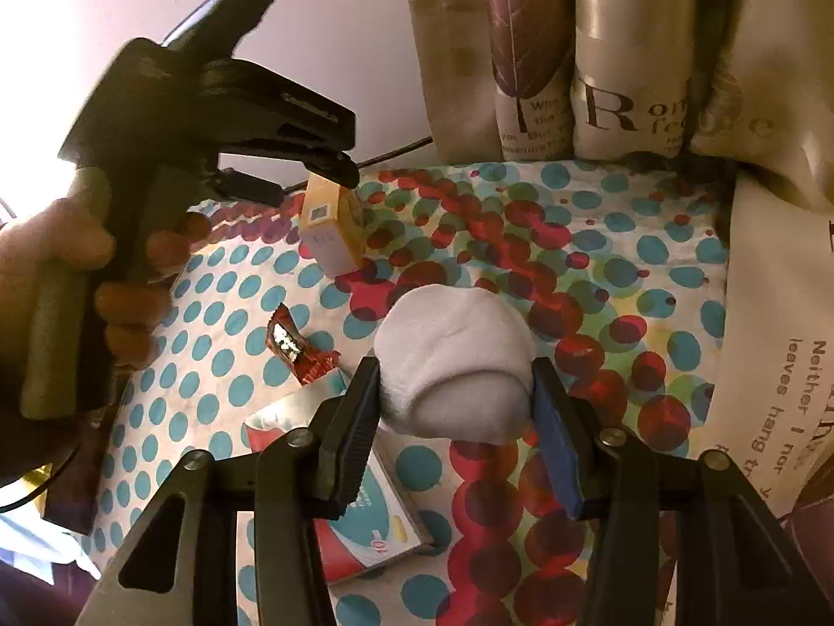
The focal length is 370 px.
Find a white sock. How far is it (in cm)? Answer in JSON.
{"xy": [454, 353], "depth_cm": 10.6}
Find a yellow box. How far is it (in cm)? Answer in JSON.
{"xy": [331, 215], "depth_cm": 22.9}
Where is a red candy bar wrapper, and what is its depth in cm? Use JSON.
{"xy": [308, 364], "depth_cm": 20.2}
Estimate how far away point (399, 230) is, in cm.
28.3
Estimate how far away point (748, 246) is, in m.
0.187
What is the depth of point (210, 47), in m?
0.099
